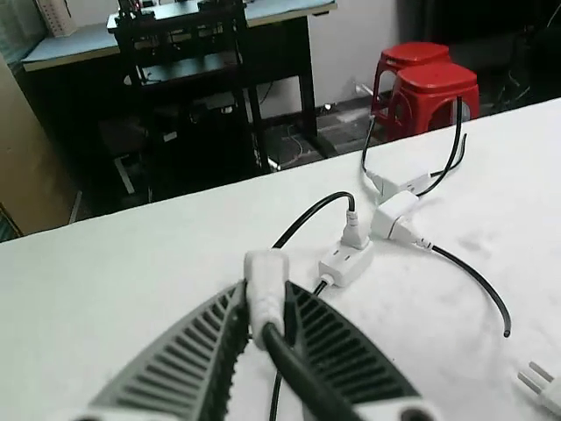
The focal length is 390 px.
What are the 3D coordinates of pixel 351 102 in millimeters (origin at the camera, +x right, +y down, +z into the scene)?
(405, -632, 2303)

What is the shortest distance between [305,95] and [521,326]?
1.879 metres

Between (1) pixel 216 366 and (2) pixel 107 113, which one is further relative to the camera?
(2) pixel 107 113

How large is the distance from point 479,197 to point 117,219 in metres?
0.406

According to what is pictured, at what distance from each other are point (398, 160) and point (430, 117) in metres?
1.219

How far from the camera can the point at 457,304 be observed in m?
0.307

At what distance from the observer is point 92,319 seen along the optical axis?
13.76 inches

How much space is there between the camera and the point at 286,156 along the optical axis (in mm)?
1977

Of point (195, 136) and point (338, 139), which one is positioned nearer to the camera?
point (195, 136)

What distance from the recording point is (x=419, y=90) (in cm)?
151.3

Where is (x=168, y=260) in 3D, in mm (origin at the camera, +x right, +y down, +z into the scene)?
(-114, 49, 399)

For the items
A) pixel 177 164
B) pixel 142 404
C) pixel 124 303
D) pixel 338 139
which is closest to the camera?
pixel 142 404

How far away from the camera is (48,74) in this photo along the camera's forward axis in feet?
4.795

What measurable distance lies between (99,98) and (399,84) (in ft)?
4.099

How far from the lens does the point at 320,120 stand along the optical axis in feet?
7.431

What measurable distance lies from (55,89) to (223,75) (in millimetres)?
715

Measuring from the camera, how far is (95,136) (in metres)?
1.750

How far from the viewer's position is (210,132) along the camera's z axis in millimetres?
1586

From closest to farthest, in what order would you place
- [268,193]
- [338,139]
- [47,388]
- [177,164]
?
[47,388] → [268,193] → [177,164] → [338,139]

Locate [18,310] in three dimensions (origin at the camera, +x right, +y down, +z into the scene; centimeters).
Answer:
(-24.7, 9.3, 37.4)

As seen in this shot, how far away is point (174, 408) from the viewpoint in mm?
78

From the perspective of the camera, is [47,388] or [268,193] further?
[268,193]

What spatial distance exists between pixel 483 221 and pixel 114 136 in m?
1.757
